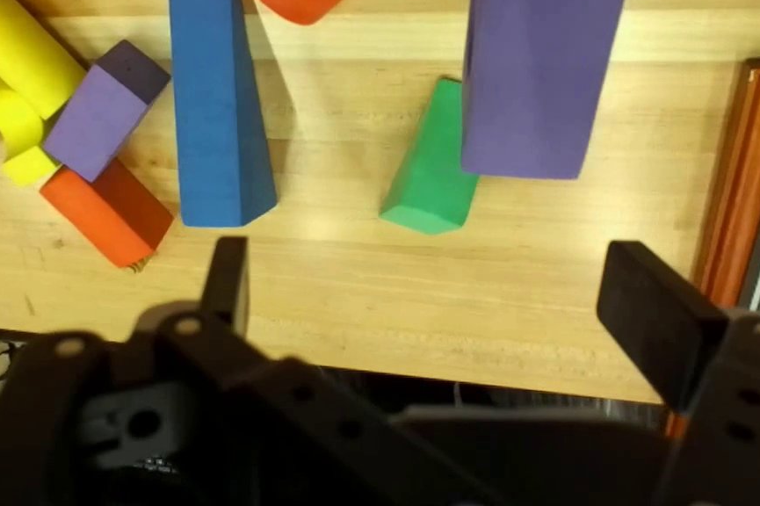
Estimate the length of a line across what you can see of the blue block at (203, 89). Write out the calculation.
True size ≈ 4.5 cm
Edge pixels: (174, 91), (256, 86)
Apparent size = √((256 − 174)² + (91 − 86)²) = 82 px
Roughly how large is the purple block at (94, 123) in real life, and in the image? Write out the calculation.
True size ≈ 8.3 cm
Edge pixels: (65, 164), (144, 54)
Apparent size = √((144 − 65)² + (164 − 54)²) = 135 px
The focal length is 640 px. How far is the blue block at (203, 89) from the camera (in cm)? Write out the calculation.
Distance = focal length × true size / apparent size = 640 × 4.5 / 82 = 35.1 cm
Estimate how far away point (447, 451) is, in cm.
8.4
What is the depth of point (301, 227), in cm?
43.5
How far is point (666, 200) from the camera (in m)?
0.368
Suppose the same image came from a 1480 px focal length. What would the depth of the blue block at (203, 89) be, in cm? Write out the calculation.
Distance = focal length × true size / apparent size = 1480 × 4.5 / 82 = 81.2 cm
